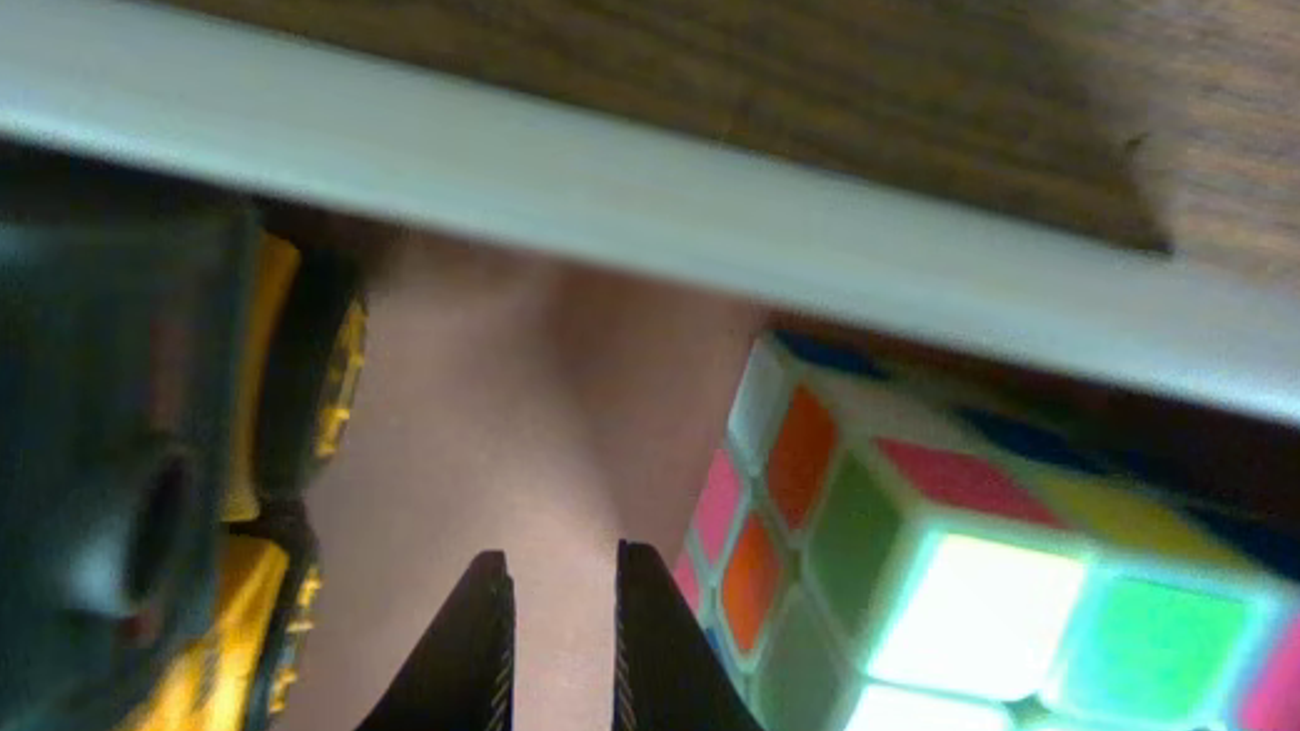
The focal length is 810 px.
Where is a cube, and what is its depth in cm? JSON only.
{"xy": [944, 562], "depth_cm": 7.5}
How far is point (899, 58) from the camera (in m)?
0.118
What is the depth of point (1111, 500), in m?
0.088
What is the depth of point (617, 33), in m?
0.115
